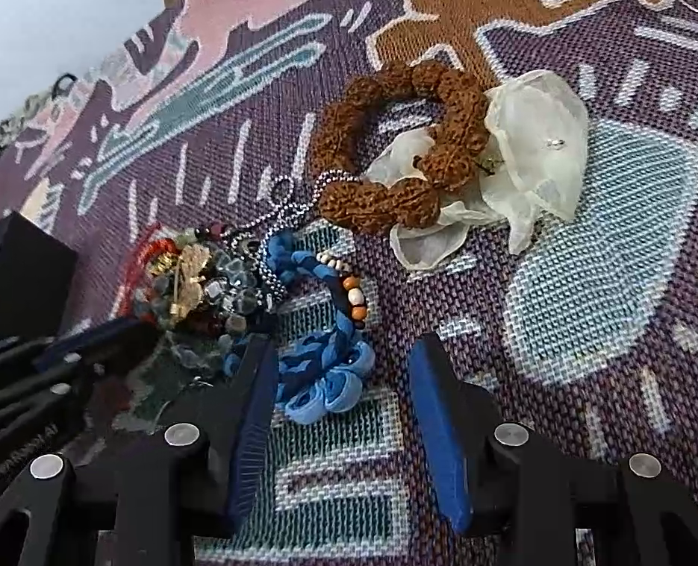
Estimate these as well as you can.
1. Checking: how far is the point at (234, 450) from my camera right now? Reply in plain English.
From the lens, the point at (234, 450) is about 76 millimetres away.
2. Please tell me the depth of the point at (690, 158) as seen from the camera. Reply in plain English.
The point at (690, 158) is at a depth of 135 millimetres.
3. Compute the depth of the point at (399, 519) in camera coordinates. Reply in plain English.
The camera's distance to the point at (399, 519) comes out to 131 millimetres.
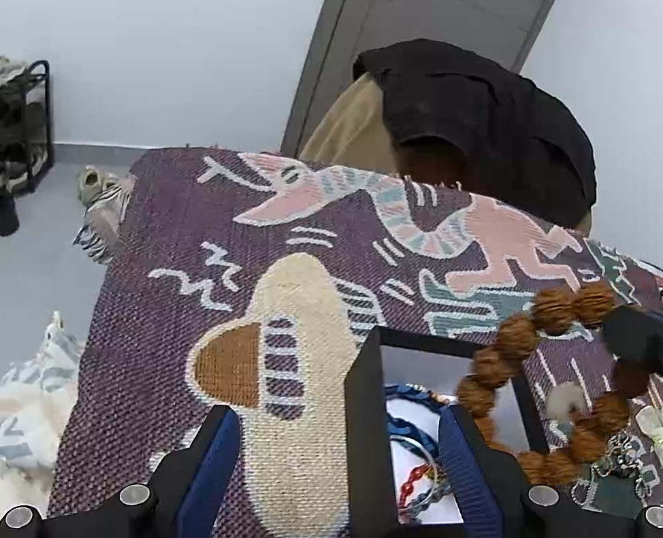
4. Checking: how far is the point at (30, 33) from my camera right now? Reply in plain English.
From the lens, the point at (30, 33) is about 1123 millimetres away.
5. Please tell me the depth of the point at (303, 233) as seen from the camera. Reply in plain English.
The point at (303, 233) is at a depth of 377 millimetres.
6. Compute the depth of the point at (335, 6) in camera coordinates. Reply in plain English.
The camera's distance to the point at (335, 6) comes out to 1337 millimetres.
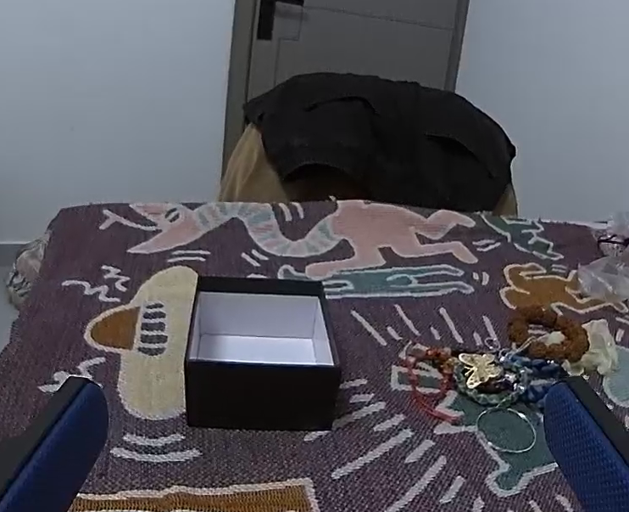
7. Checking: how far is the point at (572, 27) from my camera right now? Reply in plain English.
From the lens, the point at (572, 27) is about 1282 millimetres away.
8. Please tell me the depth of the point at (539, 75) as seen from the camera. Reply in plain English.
The point at (539, 75) is at a depth of 1453 millimetres.
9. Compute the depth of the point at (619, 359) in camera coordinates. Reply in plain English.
The camera's distance to the point at (619, 359) comes out to 469 millimetres.
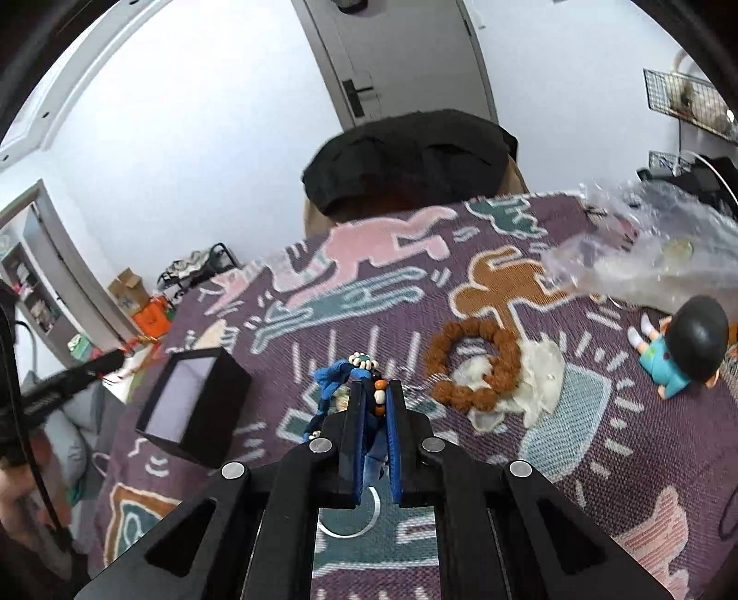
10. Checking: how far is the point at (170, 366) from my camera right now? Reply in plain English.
From the lens, the point at (170, 366) is about 285 millimetres away.
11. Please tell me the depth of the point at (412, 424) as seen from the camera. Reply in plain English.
The point at (412, 424) is at a depth of 88 millimetres.
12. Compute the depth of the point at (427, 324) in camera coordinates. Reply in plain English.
The camera's distance to the point at (427, 324) comes out to 285 millimetres.
